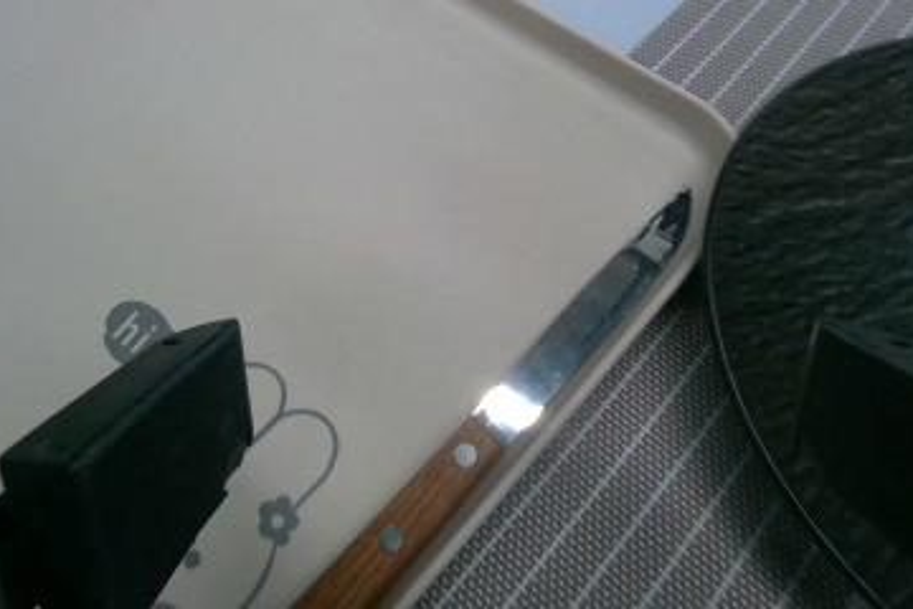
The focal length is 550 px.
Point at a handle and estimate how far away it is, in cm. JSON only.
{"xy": [358, 577], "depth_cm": 13.3}
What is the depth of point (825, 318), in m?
0.15
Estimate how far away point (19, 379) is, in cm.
16.7
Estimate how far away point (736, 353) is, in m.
0.14
